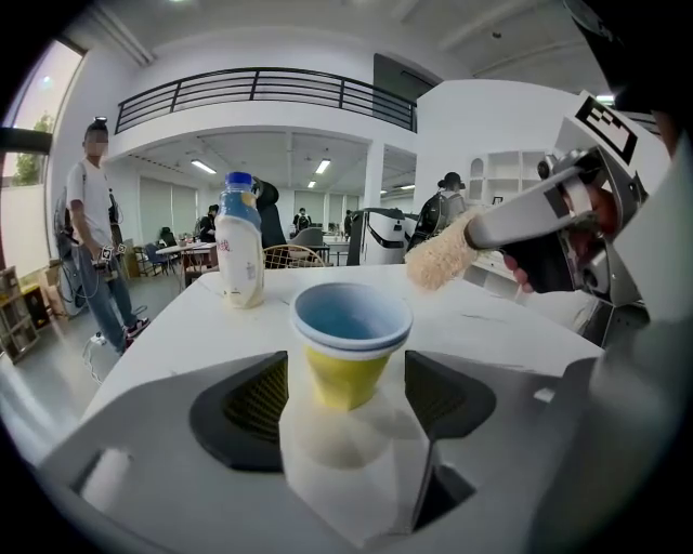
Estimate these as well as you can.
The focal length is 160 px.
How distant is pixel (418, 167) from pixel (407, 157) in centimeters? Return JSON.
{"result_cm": 57}
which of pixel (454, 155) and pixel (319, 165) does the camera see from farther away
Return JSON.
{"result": "pixel (319, 165)"}
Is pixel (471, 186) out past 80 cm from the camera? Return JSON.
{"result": true}
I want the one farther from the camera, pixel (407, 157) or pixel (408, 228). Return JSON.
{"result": "pixel (407, 157)"}
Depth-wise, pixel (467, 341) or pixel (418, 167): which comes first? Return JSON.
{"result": "pixel (467, 341)"}
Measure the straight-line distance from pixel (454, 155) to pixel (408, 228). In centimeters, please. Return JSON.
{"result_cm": 138}
